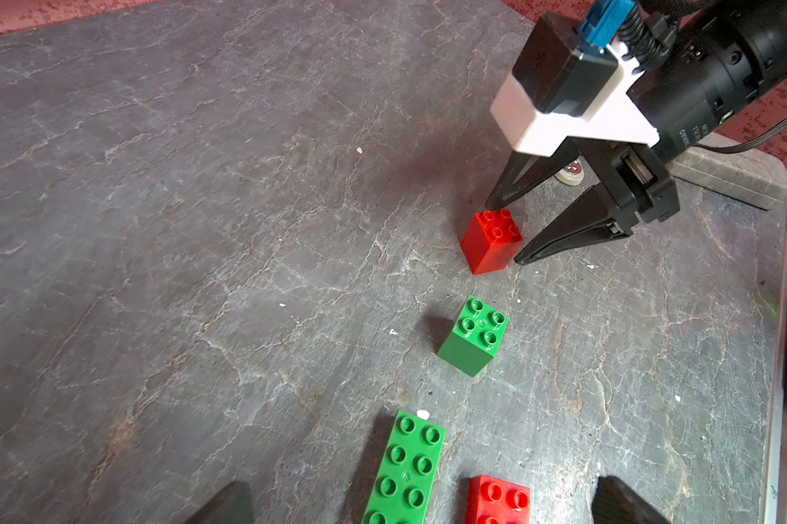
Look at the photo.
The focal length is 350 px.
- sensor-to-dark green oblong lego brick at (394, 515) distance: 186 millimetres
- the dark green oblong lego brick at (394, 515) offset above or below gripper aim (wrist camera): down 93 millimetres
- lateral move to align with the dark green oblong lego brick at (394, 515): left 16 millimetres
